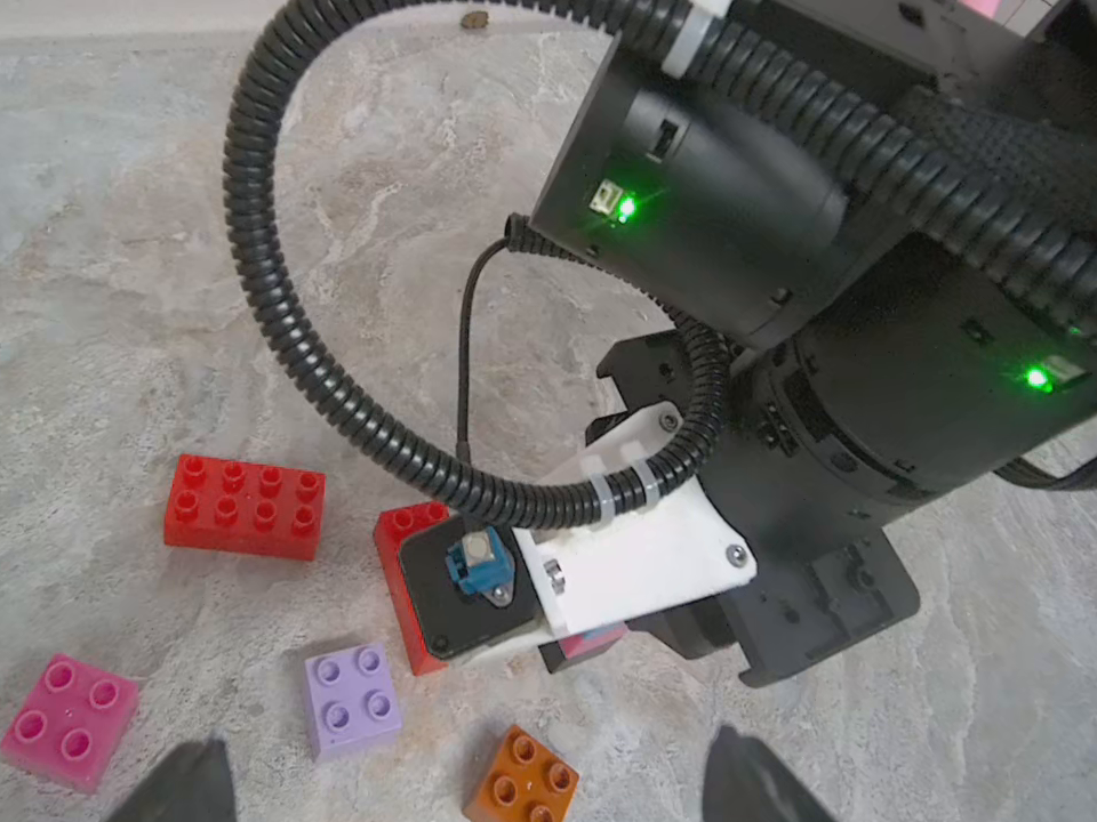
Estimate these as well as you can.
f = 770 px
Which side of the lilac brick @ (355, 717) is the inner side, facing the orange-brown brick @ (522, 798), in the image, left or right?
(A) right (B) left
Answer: (A) right
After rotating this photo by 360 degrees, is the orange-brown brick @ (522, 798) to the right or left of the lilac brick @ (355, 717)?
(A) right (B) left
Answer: (A) right
